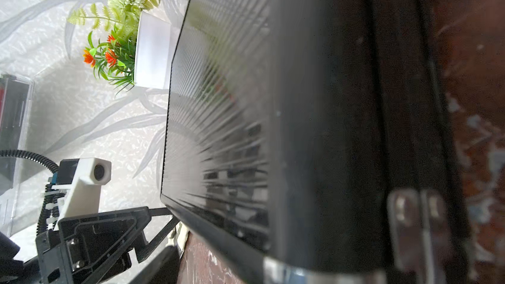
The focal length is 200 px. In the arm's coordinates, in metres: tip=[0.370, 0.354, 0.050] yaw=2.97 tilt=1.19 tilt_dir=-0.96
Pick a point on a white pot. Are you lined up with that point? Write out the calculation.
White pot: pixel (155, 38)
Going straight down, the gripper lands at: (321, 245)
Error right in the image ≈ -0.256 m
Error up in the image ≈ 0.269 m
Image right, in the arm's axes = (cos(yaw), sin(yaw)) = (cos(2.97), sin(2.97)) = (-0.985, 0.171)
Image up, in the arm's axes = (-sin(yaw), cos(yaw)) = (-0.171, -0.985)
Move = error right * image right + error up * image up = -0.256 * (-0.985, 0.171) + 0.269 * (-0.171, -0.985) = (0.206, -0.309) m
Target = tip + move = (0.370, 0.354) + (0.206, -0.309) = (0.576, 0.045) m
Length of the move = sqrt(0.206^2 + (-0.309)^2) = 0.371 m
Lined up (within 0.02 m)? 0.371 >= 0.02, so no
